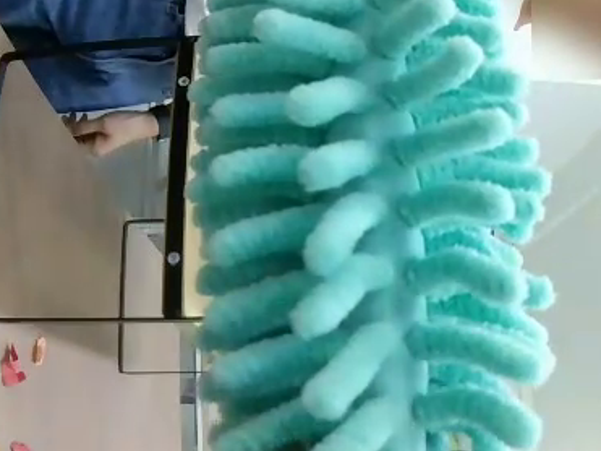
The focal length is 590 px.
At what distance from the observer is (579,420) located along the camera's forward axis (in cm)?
286.6

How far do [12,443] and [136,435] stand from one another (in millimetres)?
387

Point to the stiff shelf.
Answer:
(175, 198)

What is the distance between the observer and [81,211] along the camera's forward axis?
0.616 m

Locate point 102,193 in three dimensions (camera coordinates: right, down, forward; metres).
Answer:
(-0.243, -0.039, 0.693)

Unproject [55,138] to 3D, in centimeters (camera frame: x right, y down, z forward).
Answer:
(-24.2, -8.6, 54.2)

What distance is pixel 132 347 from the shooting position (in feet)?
2.609

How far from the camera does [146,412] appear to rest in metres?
0.844

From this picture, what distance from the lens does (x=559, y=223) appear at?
3.158m

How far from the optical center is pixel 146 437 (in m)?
0.827

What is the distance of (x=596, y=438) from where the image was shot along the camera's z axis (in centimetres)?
267.2

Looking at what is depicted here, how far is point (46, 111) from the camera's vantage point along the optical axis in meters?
0.515

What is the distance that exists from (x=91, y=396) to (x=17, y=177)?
0.276 metres
